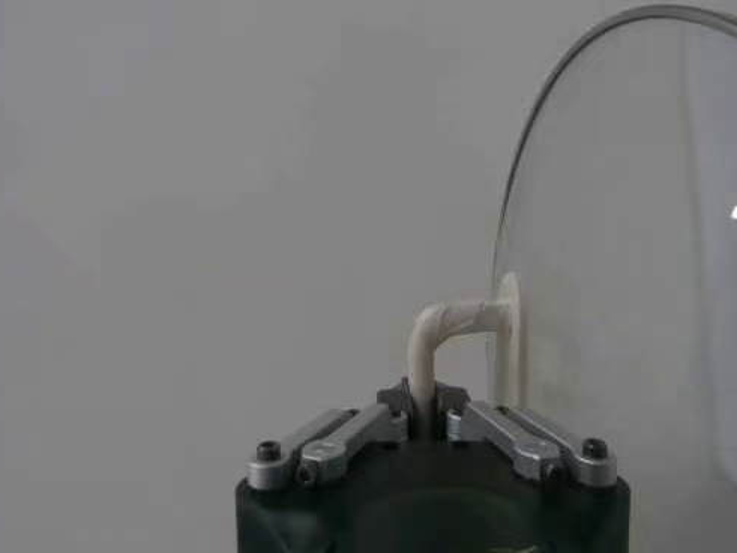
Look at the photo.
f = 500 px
the surface at column 149, row 433 camera depth: 23.7 inches
the surface at column 467, row 215 range from camera: 21.3 inches
point-to-point distance the surface at column 182, row 373–the surface at column 380, row 39: 17.4 inches
estimated depth of the surface at column 380, row 39: 21.3 inches
viewer distance to the surface at column 284, row 367: 22.7 inches
the surface at column 182, row 373 z distance from camera: 23.3 inches
depth reading for the surface at column 445, row 56: 21.0 inches
